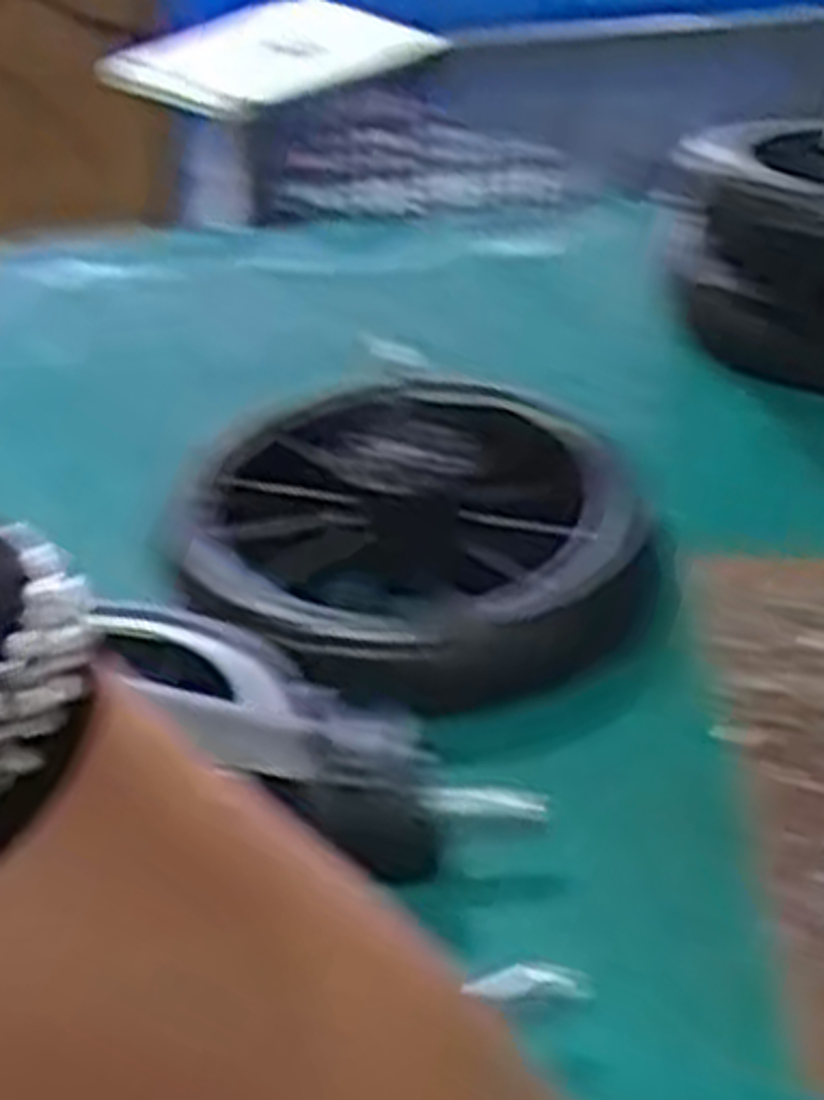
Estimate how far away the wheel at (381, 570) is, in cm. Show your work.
Edge pixels: (162, 549), (658, 549)
Actual size ≈ 23.1 cm
Apparent size = 658 - 162 = 496 px
Focal length ≈ 1640 px
Depth = focal length * actual size / apparent size = 1640 * 23.1 / 496 = 76.4 cm
